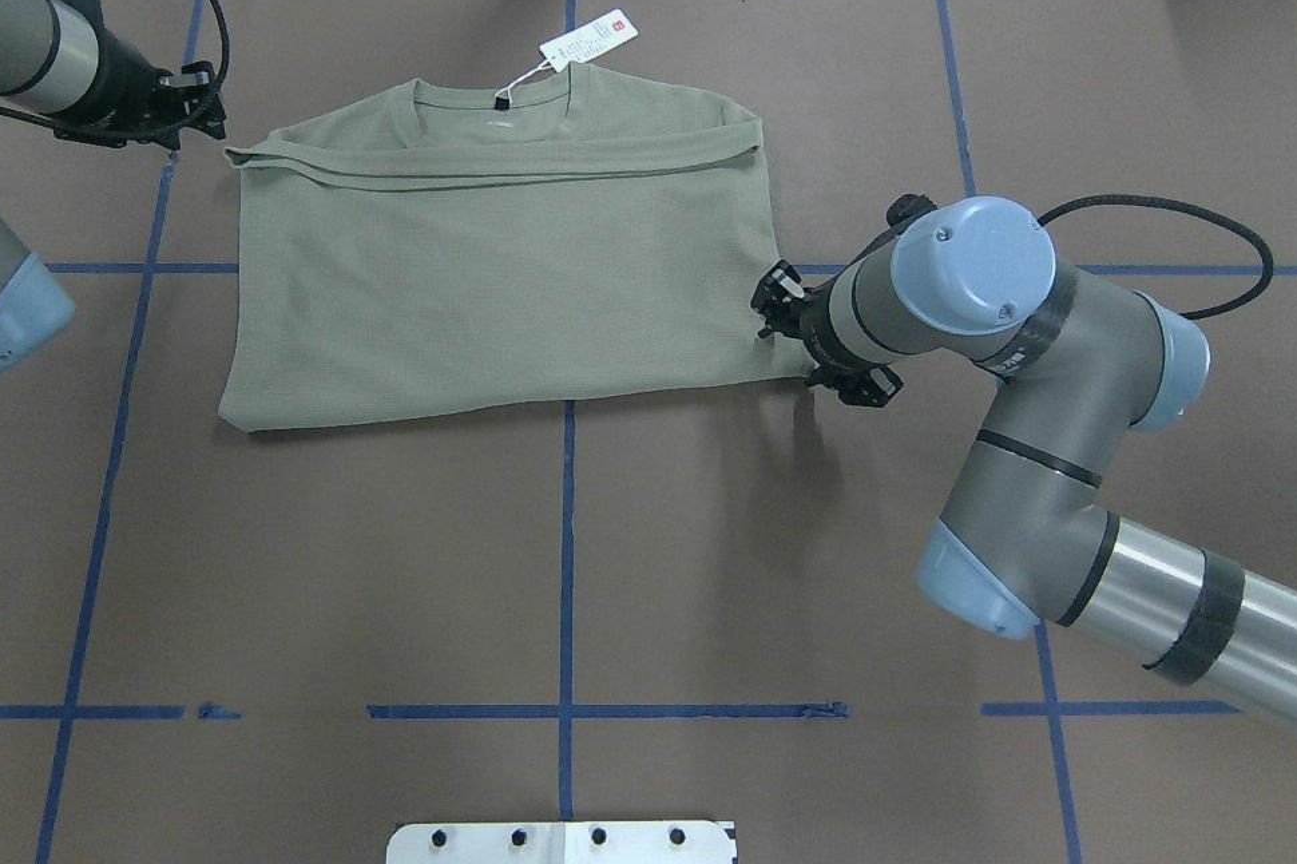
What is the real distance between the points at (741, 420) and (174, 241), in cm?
56.6
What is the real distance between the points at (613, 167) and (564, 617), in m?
0.44
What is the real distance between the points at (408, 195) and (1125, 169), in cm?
71.8
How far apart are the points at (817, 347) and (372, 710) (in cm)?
45.7
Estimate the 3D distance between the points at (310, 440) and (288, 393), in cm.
4.6
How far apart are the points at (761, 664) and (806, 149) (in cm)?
50.7
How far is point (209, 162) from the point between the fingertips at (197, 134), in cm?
12.7
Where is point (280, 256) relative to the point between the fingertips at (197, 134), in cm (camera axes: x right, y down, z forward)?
4.8, 9.6, 7.2
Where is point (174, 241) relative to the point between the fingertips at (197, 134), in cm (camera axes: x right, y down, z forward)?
-5.8, 8.0, 8.5
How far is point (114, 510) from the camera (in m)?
0.81
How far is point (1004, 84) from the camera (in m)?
0.98
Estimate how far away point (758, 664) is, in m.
0.77
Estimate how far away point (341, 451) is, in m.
0.83
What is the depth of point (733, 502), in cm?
81.9
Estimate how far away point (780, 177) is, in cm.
93.6
